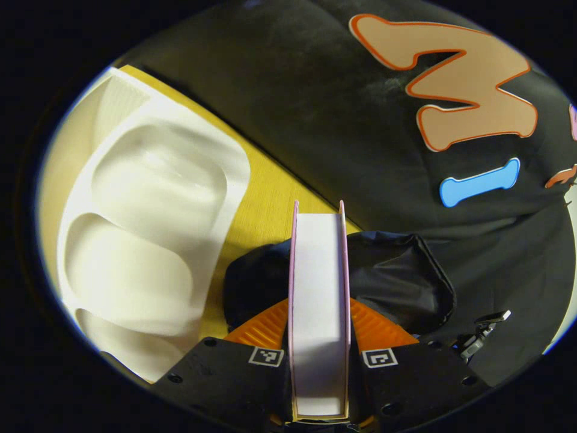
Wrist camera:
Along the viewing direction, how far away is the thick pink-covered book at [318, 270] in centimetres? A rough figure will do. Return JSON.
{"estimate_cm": 11}

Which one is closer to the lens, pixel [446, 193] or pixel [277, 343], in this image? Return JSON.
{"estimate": "pixel [277, 343]"}

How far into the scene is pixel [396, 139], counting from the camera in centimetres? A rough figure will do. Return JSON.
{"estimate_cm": 28}

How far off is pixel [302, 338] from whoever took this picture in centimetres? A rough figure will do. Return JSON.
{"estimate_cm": 8}

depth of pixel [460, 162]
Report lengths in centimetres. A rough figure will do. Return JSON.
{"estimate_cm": 27}

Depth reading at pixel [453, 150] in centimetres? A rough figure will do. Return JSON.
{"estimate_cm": 25}

